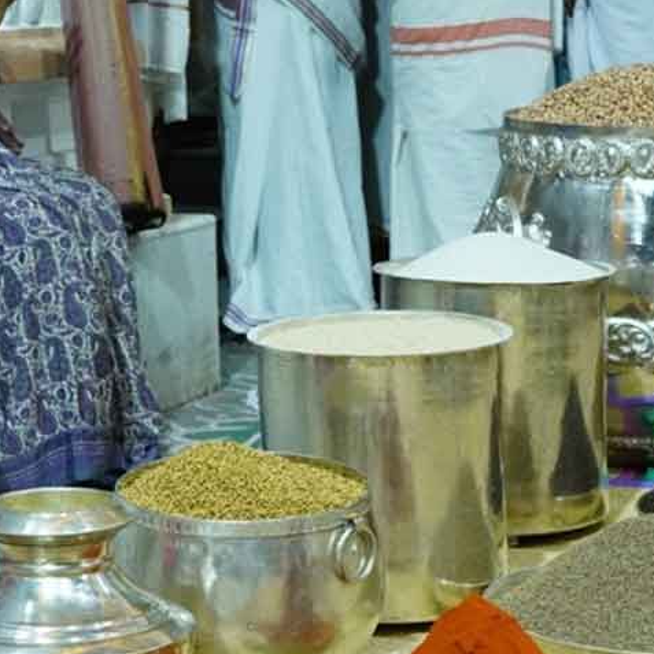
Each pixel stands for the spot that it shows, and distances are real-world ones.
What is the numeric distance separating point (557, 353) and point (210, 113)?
280 cm

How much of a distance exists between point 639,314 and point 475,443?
54 cm

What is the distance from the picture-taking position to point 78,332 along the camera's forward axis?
10.5 ft

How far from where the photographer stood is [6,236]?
3159mm

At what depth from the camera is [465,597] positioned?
2.00m

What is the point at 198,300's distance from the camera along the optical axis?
3.85 meters

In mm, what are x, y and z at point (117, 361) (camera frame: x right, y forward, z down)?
(-322, 3344, 53)

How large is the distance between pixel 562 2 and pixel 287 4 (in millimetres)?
639

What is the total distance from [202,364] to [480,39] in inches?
37.3

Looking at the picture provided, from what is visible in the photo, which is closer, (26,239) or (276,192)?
(26,239)

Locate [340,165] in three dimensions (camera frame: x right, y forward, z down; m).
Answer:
(0.03, 4.43, -0.33)

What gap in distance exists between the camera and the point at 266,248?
4.42 m

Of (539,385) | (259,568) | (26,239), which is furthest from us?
(26,239)

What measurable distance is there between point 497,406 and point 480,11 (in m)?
2.43

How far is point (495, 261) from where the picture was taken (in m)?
2.26

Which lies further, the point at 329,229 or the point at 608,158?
the point at 329,229

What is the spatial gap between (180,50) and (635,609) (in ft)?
8.03

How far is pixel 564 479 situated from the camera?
227cm

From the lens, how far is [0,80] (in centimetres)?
355

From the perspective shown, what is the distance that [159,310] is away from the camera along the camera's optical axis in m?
3.74

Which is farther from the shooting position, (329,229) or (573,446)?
(329,229)

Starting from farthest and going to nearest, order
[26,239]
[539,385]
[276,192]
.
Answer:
[276,192], [26,239], [539,385]

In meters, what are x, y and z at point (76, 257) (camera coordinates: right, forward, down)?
(-0.37, 3.21, -0.10)
